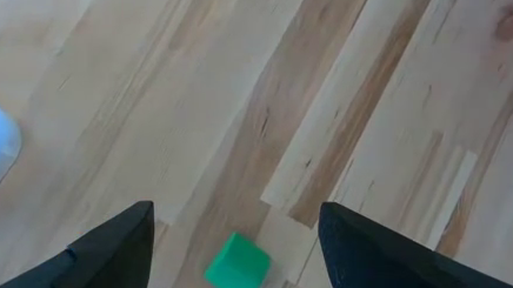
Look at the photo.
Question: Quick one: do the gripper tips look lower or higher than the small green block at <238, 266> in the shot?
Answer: higher

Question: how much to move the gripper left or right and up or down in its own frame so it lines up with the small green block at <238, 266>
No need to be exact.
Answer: right 0.01 m, down 0.10 m

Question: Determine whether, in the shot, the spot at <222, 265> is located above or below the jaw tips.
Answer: below

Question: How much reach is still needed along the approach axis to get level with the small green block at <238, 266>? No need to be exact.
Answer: 0.12 m

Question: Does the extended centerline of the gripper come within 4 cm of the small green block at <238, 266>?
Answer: no

